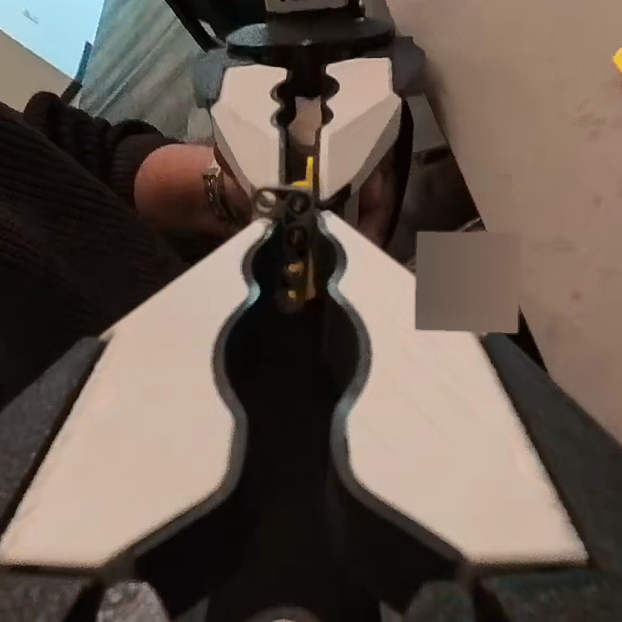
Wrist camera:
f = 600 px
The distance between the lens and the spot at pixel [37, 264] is 11.5 inches.
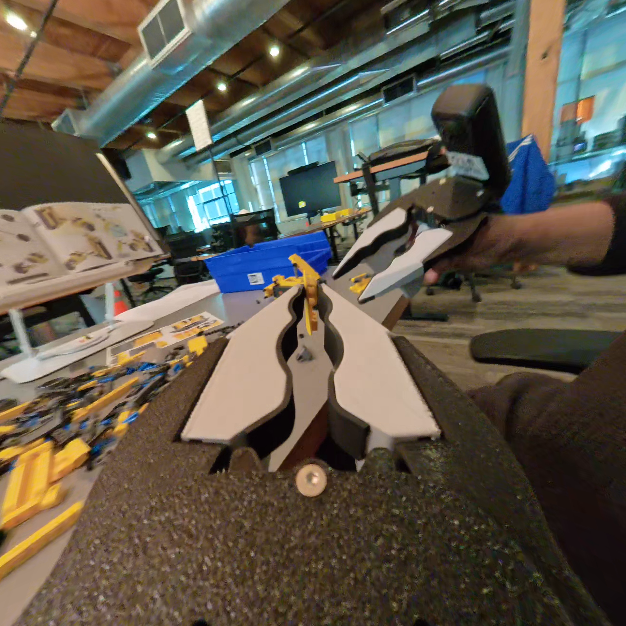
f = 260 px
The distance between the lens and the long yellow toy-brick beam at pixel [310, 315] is 5.8 inches.
